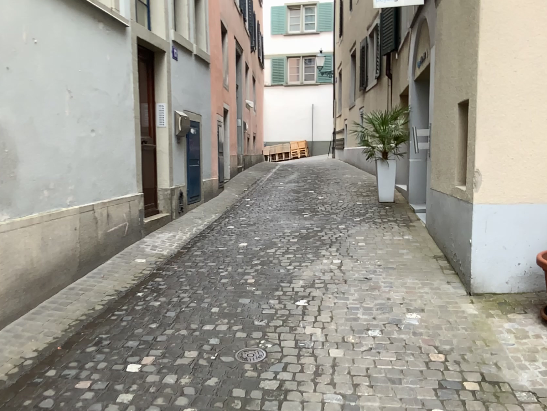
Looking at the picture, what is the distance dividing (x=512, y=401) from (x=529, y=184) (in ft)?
6.45

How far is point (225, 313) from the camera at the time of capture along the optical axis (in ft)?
12.4

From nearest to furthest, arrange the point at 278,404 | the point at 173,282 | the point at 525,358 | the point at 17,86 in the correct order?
the point at 278,404 < the point at 525,358 < the point at 17,86 < the point at 173,282

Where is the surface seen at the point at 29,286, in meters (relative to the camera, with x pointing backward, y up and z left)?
(-3.73, -0.59, 1.78)

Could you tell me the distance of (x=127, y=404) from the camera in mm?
2597

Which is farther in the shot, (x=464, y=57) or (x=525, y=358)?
(x=464, y=57)

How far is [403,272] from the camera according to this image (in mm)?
4628

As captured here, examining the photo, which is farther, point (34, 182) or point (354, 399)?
point (34, 182)

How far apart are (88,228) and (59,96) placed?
119 cm

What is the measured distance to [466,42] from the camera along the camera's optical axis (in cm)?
410

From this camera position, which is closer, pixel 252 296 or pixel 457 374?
pixel 457 374

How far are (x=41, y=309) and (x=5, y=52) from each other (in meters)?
1.83

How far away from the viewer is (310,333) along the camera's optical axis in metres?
3.40

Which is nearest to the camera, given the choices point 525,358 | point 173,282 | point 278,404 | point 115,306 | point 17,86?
point 278,404

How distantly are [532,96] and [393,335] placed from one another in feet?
6.90

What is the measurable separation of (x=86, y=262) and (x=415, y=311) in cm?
285

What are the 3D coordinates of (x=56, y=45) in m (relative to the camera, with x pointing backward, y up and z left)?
(-4.05, 1.26, 1.71)

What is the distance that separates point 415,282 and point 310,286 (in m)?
0.89

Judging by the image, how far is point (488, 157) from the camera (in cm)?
401

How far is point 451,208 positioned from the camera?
15.0 ft

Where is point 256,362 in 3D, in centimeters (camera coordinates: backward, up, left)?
(-302, -92, 10)

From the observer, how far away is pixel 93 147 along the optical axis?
4638 millimetres

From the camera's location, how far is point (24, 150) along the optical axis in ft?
12.0
